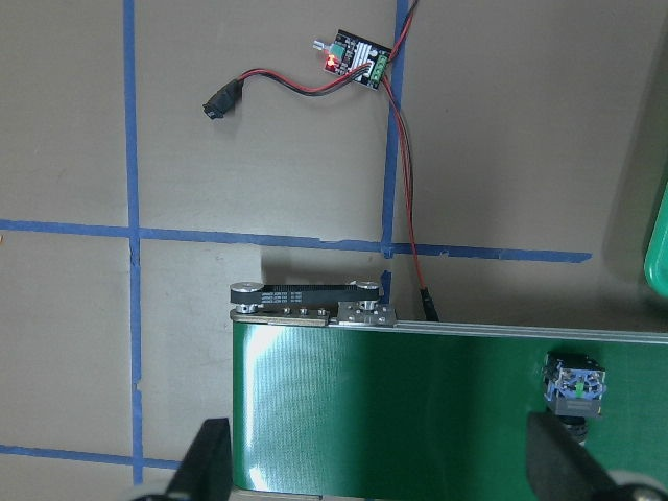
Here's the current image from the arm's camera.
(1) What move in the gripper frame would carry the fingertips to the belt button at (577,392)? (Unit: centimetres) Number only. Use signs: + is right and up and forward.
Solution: 17, -7, 20
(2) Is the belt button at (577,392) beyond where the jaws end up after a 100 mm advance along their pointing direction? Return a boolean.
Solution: true
